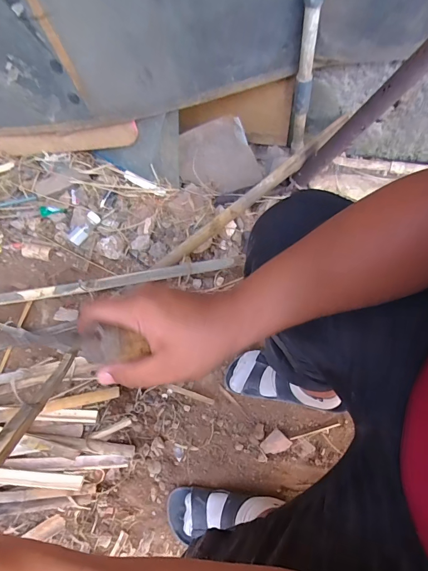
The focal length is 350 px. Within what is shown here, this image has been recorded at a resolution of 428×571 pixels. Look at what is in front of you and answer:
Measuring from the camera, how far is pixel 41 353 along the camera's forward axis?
0.820 meters

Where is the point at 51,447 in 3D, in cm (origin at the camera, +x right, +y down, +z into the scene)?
(-32.1, 32.6, 68.0)

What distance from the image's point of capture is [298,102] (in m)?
0.805

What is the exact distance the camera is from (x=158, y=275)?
0.797 metres

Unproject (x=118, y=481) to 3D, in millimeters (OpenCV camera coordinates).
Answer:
(-193, 403, 678)

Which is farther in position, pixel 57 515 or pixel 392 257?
pixel 57 515

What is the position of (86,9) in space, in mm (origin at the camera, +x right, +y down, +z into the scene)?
(-222, -484, 699)

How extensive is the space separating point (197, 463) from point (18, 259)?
2.237ft

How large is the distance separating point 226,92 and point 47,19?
34.9cm

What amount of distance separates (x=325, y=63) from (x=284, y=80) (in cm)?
8.5

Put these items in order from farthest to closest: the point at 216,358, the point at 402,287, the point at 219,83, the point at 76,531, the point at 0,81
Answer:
the point at 0,81 > the point at 219,83 > the point at 76,531 > the point at 402,287 > the point at 216,358

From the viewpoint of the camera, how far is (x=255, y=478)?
0.656 meters

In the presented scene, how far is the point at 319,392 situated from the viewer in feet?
2.028

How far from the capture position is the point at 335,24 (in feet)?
2.265

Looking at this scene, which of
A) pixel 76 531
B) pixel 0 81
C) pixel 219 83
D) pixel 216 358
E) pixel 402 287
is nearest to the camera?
pixel 216 358

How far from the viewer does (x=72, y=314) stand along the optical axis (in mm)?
849

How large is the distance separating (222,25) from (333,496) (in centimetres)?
79.5

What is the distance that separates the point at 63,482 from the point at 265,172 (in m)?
0.853

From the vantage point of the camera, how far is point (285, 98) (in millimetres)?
818

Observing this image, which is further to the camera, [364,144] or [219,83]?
[364,144]

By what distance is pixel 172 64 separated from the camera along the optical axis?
760 mm

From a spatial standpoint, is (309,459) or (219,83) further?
(219,83)

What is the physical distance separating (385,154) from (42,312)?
3.079ft
